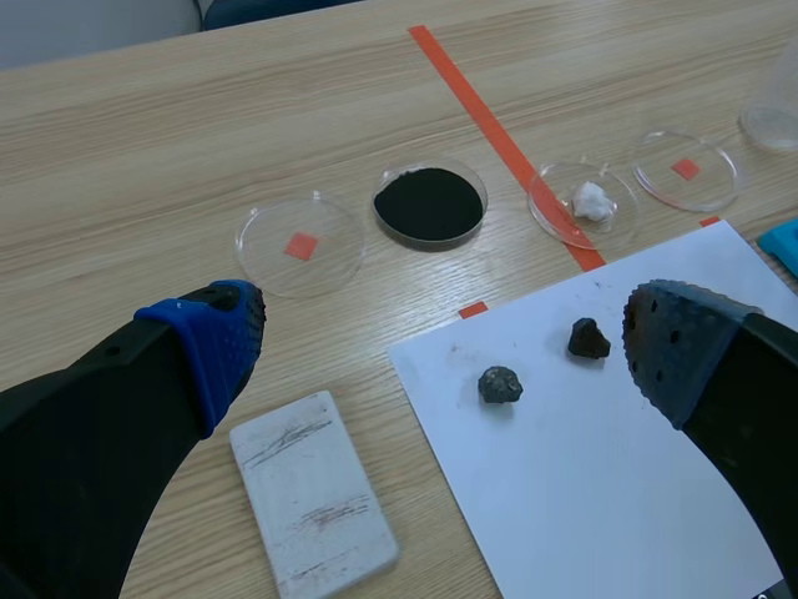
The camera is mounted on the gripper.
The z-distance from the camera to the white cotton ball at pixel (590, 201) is 38 cm.
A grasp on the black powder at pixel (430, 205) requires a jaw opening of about 8 cm.
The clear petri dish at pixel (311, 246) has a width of 9 cm.
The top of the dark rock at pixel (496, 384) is 2 cm above the table.
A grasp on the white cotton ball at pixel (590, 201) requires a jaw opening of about 3 cm.
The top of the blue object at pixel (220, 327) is 21 cm above the table.
